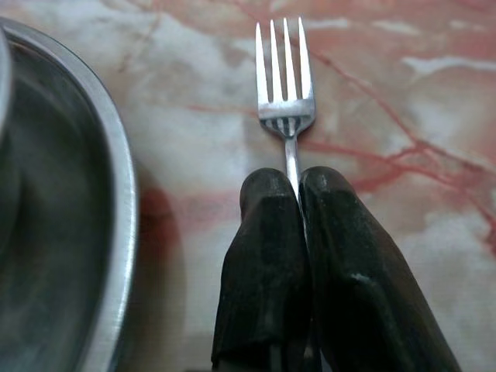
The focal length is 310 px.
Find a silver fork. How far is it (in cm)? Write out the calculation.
Position in the image: (288, 116)
Opposite edges: (258, 109), (314, 106)
Size in the image = √((314 - 258)² + (109 - 106)²) = 56 px
Actual size ≈ 2.1 cm
Distance from the camera = focal length × actual size / size in the image = 310 × 2.1 / 56 = 11.6 cm
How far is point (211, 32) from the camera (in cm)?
14.6
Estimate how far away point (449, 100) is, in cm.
12.8
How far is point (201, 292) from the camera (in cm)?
9.0
